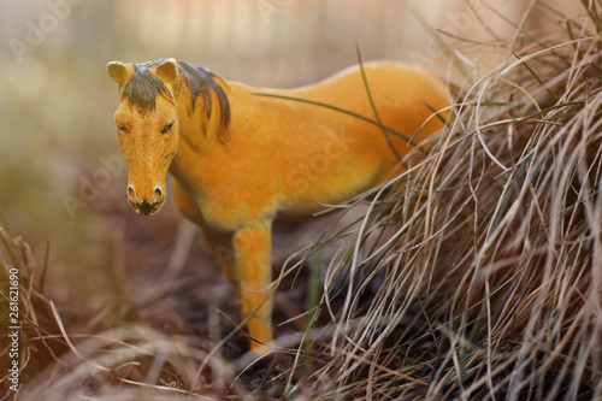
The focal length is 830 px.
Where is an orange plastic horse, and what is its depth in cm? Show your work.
Location: (261, 153)
Edges: (129, 175), (442, 124)
Size in pixels = sqrt((442 - 129)**2 + (175 - 124)**2) = 317 px
Physical size ~ 9.5 cm
Depth = focal length * physical size / size in pixels = 830 * 9.5 / 317 = 24.9 cm
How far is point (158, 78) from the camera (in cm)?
21.7
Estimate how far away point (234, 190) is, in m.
0.244
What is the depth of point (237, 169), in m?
0.244
